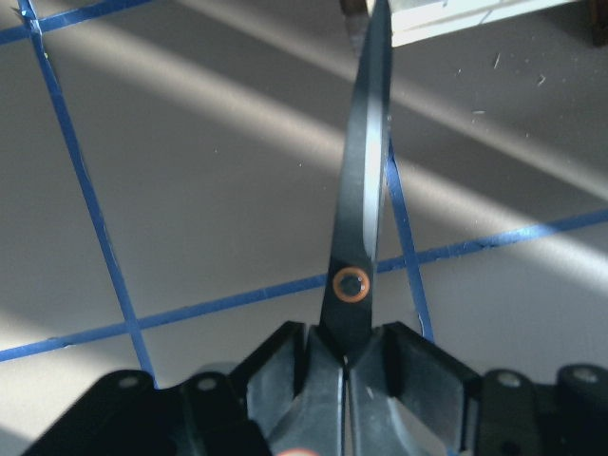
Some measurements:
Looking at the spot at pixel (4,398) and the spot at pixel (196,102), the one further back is the spot at pixel (4,398).
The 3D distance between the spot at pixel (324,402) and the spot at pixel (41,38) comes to 34.3 cm.
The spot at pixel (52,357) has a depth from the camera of 37.9 cm.
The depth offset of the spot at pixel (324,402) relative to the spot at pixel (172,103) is -19.7 cm.
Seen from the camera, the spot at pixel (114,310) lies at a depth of 36.7 cm.
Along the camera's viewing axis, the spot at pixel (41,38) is 32.8 cm out.
